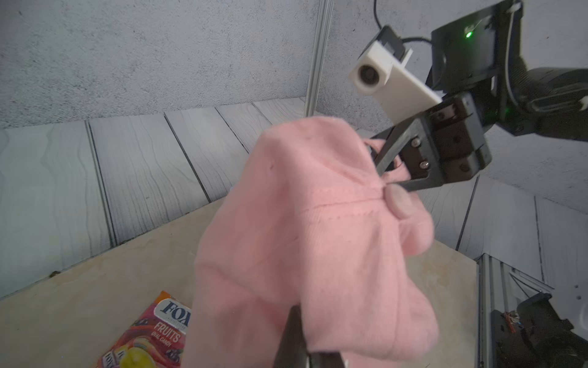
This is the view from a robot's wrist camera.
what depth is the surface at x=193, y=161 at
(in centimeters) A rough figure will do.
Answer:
approximately 52cm
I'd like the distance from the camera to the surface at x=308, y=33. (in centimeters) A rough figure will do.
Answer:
approximately 64cm
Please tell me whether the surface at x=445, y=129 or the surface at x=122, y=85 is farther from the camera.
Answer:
the surface at x=122, y=85
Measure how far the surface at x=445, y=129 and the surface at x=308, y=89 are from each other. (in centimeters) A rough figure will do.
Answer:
approximately 66cm
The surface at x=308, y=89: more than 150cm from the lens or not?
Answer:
no
